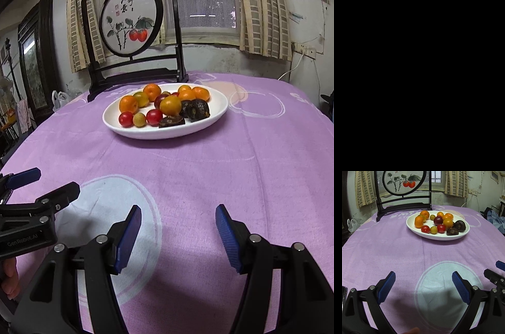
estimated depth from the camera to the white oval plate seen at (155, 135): 8.8 inches.
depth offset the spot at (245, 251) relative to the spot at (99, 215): -4.1 inches.
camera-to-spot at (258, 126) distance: 9.8 inches.
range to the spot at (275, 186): 6.3 inches.
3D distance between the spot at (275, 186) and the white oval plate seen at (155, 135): 6.9 inches.
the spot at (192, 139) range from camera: 9.8 inches.
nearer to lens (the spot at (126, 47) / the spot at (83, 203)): The spot at (83, 203).
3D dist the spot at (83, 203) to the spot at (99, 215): 1.4 inches.
